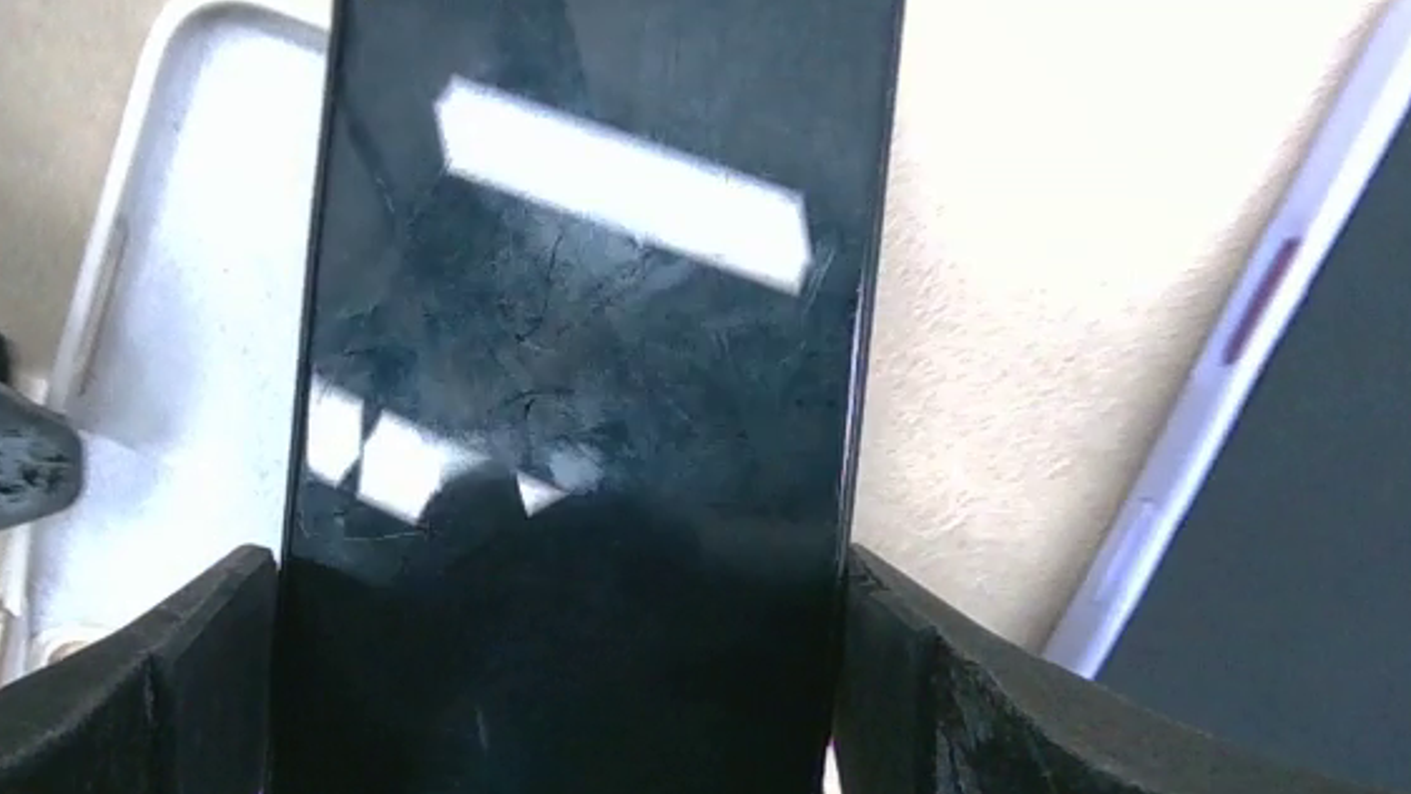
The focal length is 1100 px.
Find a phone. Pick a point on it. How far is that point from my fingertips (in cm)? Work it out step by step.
Where the fingertips would meet: at (553, 569), depth ≈ 15.0 cm
Phone: at (613, 43), depth ≈ 13.1 cm
Forward = object depth - fingertip depth = 13.1 - 15.0 = -1.9 cm
Right of the fingertips ≈ 0.7 cm
Down from the fingertips ≈ -6.5 cm
Straight-line distance = √(forward² + right² + down²) = √((-1.9)² + 0.7² + (-6.5)²) = 6.8 cm
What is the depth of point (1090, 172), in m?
0.158
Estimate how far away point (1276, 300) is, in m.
0.150
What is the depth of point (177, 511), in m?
0.179
